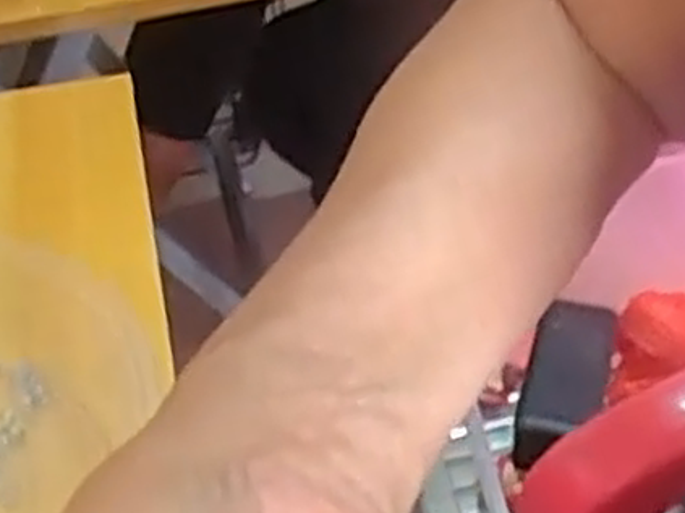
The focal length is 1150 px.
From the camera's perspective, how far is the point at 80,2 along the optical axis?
699mm

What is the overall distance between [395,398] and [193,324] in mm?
810

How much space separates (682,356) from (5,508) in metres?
0.512

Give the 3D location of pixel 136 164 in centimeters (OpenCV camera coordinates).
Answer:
(-10.7, -4.8, 59.7)

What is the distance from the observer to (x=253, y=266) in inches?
49.10

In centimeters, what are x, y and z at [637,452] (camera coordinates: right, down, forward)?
(11.2, 7.4, 43.8)

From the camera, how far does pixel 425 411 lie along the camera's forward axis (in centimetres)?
27.3

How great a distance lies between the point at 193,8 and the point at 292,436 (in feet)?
1.670

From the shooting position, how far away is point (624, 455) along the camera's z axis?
1.437ft

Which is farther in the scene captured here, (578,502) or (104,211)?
(104,211)

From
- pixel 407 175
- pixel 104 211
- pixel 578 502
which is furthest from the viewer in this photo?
pixel 104 211

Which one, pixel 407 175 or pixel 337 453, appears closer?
pixel 337 453

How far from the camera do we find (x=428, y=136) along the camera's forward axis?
0.329 metres

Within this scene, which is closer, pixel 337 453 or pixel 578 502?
pixel 337 453

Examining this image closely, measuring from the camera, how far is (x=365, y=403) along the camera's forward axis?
0.851 feet

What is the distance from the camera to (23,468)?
38.5 cm

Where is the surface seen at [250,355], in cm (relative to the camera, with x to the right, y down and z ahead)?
(-2.0, 2.2, 25.6)

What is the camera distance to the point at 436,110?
1.109 ft

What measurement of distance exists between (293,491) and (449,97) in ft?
0.492

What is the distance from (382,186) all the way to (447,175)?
0.018m

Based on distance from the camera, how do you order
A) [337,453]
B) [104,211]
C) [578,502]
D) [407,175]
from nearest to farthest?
[337,453]
[407,175]
[578,502]
[104,211]

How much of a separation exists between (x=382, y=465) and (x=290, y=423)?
2.5cm

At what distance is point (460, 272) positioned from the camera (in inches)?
11.84
